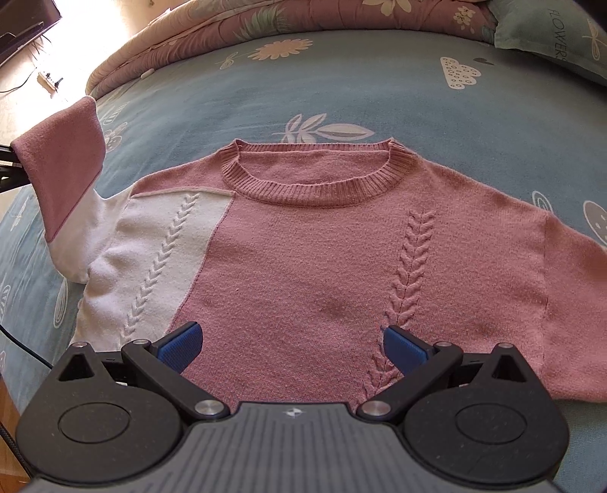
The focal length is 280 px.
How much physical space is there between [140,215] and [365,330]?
29.2 centimetres

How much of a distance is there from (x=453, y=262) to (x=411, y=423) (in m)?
0.171

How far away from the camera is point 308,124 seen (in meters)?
0.323

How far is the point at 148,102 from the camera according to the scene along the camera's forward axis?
1.847 feet

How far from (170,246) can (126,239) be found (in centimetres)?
7.9

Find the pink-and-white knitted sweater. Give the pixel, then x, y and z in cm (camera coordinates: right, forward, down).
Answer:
(303, 242), at (0.8, 23.5, -1.5)

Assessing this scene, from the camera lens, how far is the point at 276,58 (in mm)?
481

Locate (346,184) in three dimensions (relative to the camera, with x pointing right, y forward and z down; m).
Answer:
(0.047, 0.245, -0.068)

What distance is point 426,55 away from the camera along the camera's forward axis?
36.6cm

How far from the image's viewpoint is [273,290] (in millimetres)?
218

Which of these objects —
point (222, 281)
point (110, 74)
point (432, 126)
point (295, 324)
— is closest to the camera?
point (295, 324)

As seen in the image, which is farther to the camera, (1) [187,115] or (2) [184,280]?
(1) [187,115]

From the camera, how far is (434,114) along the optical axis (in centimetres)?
28.0

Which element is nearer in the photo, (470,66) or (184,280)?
(184,280)

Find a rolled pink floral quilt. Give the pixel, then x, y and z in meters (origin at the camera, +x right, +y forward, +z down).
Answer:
(213, 27), at (-0.242, 0.608, -0.703)

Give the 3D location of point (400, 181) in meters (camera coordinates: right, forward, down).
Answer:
(0.098, 0.240, -0.073)

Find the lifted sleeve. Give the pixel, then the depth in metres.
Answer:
(61, 167), 0.199 metres

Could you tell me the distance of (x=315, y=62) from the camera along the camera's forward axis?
43.0 cm

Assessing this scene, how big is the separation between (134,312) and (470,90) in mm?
509

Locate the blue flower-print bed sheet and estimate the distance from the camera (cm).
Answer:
(235, 99), 42.0 cm

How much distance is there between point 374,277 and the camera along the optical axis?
0.661 ft
